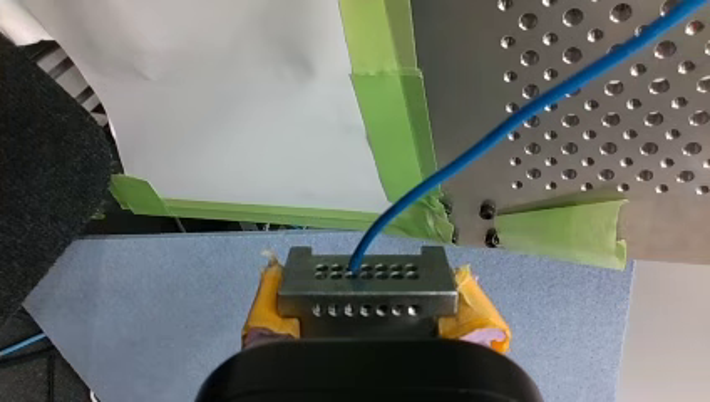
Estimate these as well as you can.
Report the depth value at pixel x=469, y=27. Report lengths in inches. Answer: 10.1 inches
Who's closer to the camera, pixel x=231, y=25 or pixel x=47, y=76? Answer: pixel x=231, y=25
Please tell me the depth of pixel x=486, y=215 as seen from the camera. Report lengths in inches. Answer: 14.0 inches
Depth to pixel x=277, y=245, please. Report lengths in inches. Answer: 18.1 inches
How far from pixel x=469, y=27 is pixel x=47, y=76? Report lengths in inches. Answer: 14.0 inches
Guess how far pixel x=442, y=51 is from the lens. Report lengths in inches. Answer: 10.7 inches
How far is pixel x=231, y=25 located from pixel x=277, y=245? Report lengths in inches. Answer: 8.2 inches
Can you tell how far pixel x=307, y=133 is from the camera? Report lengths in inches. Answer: 13.9 inches
